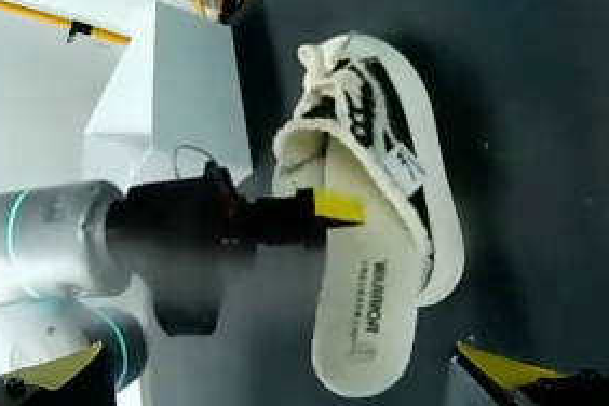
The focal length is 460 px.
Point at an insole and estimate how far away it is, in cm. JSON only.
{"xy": [363, 320], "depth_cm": 28.2}
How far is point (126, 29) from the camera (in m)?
2.016
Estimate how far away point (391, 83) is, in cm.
36.5
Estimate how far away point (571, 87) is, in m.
0.270
